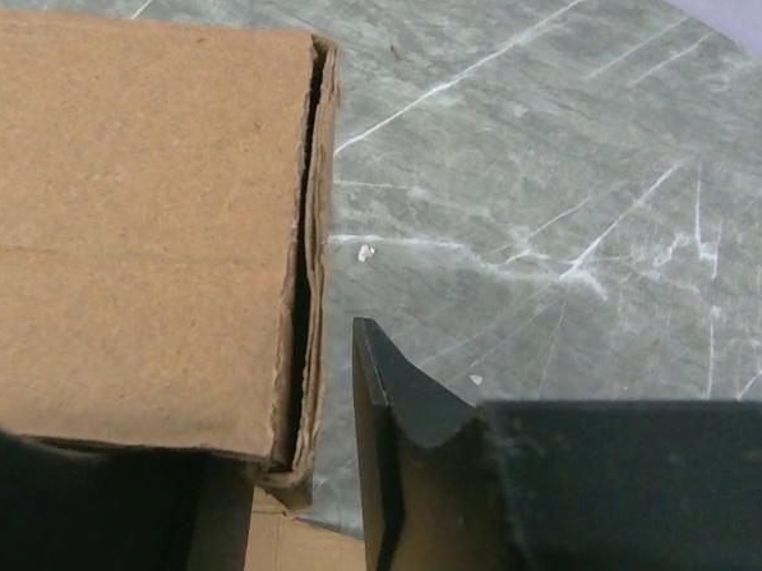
The box seen at x=58, y=169 lies to the gripper's left.
